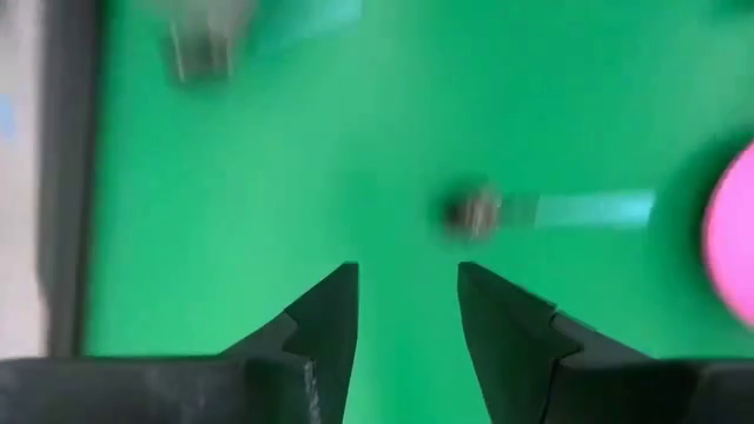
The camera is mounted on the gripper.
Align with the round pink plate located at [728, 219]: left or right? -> right
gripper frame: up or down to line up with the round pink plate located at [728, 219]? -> down
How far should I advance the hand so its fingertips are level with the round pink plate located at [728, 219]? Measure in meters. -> 0.226 m
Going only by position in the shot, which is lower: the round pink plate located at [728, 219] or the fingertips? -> the fingertips
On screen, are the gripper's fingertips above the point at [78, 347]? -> yes
